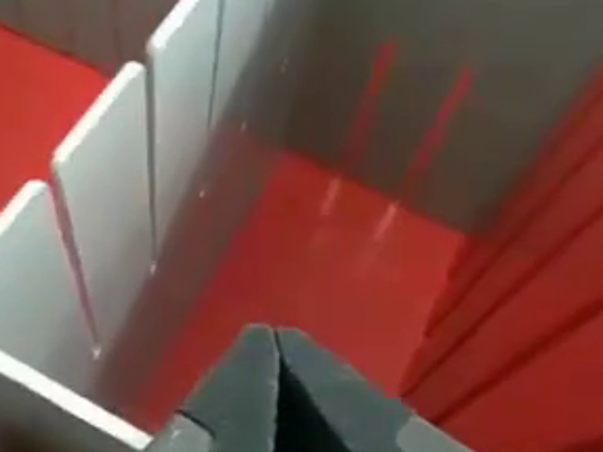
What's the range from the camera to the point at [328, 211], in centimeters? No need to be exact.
Approximately 33 centimeters

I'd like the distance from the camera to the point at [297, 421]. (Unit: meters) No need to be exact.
Approximately 0.09 meters

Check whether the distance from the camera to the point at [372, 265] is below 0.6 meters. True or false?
True

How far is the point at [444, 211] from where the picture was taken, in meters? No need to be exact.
Approximately 0.33 meters

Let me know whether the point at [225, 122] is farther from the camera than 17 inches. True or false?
False

